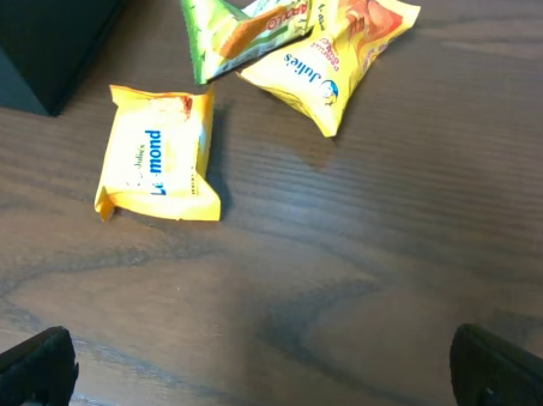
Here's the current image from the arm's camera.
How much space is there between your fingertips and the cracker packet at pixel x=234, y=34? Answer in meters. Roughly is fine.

Approximately 0.19m.

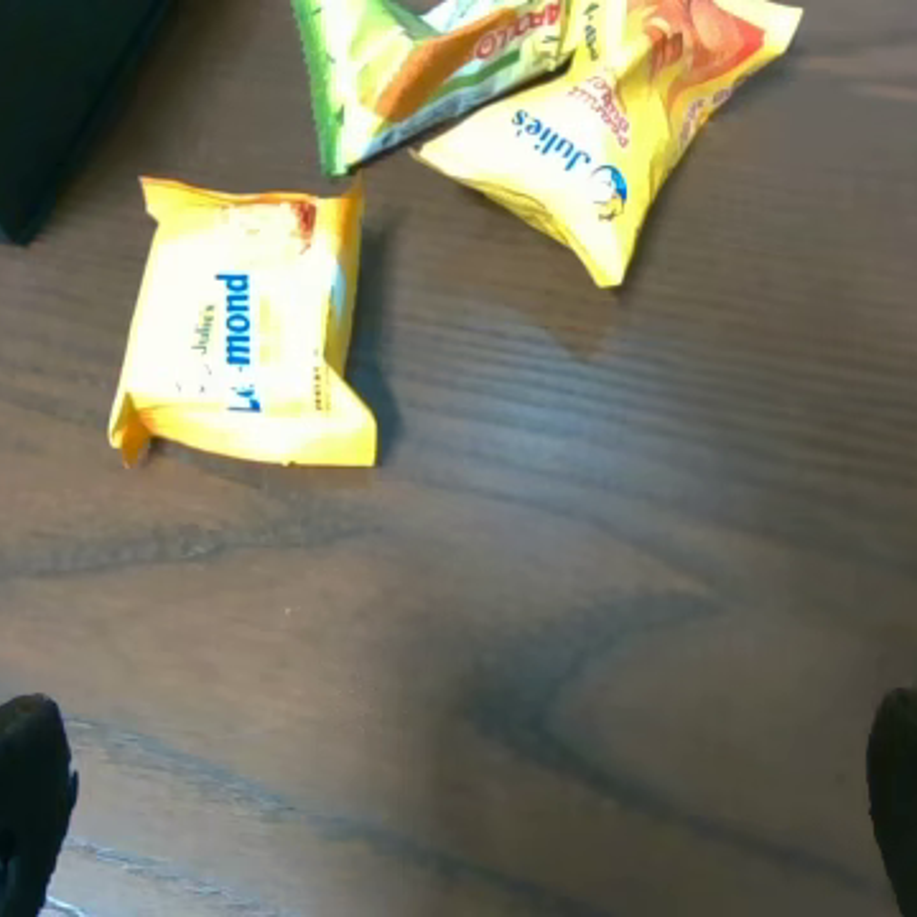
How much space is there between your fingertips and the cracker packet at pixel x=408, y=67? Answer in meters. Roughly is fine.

Approximately 0.19m.

